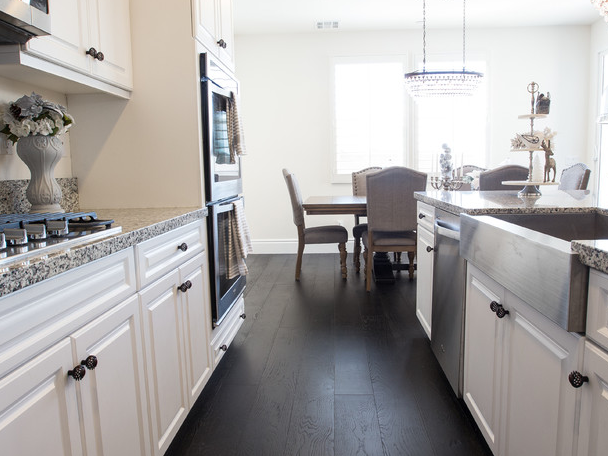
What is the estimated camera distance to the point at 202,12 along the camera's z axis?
2419 millimetres

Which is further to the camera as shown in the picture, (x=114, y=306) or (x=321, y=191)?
(x=321, y=191)

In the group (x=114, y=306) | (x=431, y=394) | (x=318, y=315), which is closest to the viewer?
(x=114, y=306)

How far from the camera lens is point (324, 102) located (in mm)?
6293

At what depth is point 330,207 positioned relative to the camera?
181 inches

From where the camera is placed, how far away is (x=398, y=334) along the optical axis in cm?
322

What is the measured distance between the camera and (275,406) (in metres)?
2.28

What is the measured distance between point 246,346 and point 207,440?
1082 mm

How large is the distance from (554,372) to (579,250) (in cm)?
32

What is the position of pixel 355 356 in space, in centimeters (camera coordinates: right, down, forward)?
(28, 71, 287)

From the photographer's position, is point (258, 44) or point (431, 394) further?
point (258, 44)

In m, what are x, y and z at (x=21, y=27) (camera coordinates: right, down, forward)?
(-0.75, -0.53, 1.43)

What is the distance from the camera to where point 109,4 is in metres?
2.09

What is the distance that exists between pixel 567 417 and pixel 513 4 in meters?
5.25

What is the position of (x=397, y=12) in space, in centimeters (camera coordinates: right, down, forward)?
(97, -223, 556)

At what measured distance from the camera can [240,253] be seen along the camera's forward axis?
282cm

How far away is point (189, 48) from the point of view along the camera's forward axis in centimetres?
231

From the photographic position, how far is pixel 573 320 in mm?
1063

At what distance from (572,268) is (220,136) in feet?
6.42

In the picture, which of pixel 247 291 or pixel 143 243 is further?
pixel 247 291

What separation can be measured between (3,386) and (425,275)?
232 cm

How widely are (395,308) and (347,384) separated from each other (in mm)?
1395

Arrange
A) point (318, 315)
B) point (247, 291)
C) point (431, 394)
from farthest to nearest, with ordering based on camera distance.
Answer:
point (247, 291)
point (318, 315)
point (431, 394)
